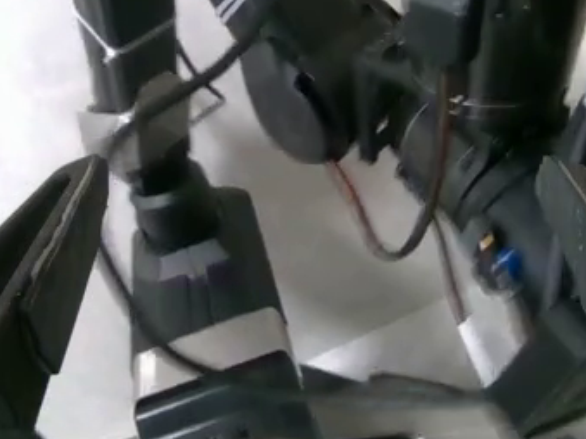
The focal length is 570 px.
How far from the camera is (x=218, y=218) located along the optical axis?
1.942ft

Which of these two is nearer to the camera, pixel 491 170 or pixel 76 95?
pixel 491 170

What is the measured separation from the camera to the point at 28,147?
2.198ft

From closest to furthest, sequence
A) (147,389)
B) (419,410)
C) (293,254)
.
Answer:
(147,389)
(419,410)
(293,254)

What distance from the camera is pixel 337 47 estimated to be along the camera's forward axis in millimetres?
271

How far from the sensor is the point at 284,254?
36.01 inches

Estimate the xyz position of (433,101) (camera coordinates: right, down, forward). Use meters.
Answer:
(0.058, -0.049, 0.233)

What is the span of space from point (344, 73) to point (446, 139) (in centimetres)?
6.4

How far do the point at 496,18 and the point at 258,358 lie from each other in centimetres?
36.6

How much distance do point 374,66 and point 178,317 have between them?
1.149 ft

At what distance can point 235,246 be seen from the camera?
571 millimetres

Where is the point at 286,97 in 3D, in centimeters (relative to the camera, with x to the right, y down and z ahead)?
(-0.4, -6.2, 28.3)

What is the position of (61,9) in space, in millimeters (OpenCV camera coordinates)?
(-253, -229, 597)

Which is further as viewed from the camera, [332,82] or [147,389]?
[147,389]

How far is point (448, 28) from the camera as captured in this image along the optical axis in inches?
7.67

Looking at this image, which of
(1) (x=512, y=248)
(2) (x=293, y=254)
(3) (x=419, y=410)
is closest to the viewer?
(1) (x=512, y=248)

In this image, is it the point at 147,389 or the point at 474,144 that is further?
the point at 147,389

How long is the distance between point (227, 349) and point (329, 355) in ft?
1.886

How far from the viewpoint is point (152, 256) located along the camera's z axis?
0.588 meters

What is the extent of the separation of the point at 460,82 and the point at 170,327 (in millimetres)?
382

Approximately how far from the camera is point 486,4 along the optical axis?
0.189 metres

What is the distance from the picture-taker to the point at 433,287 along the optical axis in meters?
1.000

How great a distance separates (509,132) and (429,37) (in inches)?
2.11
